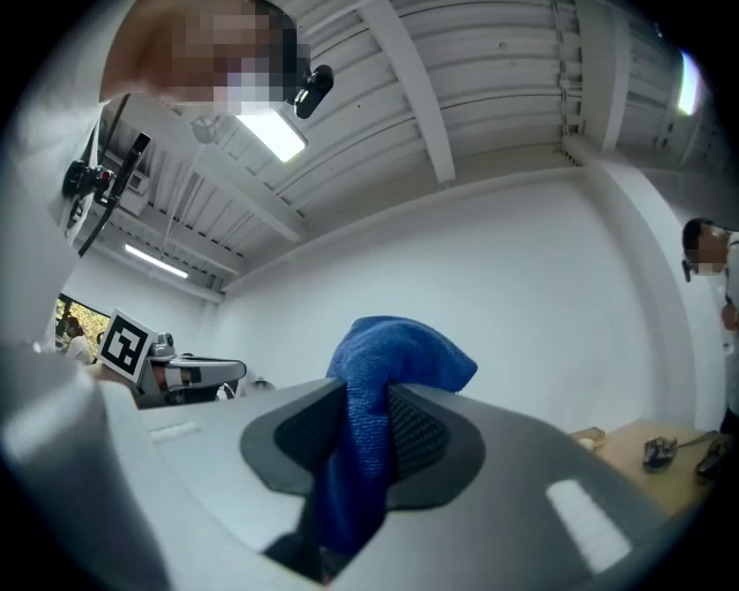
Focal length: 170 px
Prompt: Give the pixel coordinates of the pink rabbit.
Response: I don't see any pink rabbit in this image.

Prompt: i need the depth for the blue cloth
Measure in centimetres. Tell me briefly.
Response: Roughly 10.1 centimetres from the viewpoint.

